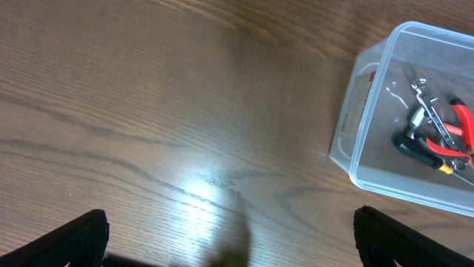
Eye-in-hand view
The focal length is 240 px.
[request] Measure the sideways offset of the container seen at x=425, y=51 from the jaws.
(A) right by 23 cm
(B) left by 23 cm
[reply] A
[request] Exercise: find the lateral displacement from the fingertips to the red-handled pliers seen at x=443, y=152.
(A) left by 30 cm
(B) right by 30 cm
[reply] B
[request] Along the gripper's axis, how far is the red-handled pliers seen at x=443, y=152 ahead of the jaws?
(A) 23 cm
(B) 38 cm
[reply] A
[request] In this camera frame, is the container seen at x=425, y=51 above or below where the gripper is pointing, i.e. should it move up or down?
(A) down
(B) up
[reply] B
[request] Would the hand remain short of the container seen at x=425, y=51 following a 20 cm forward move along its axis?
(A) Yes
(B) No
[reply] A
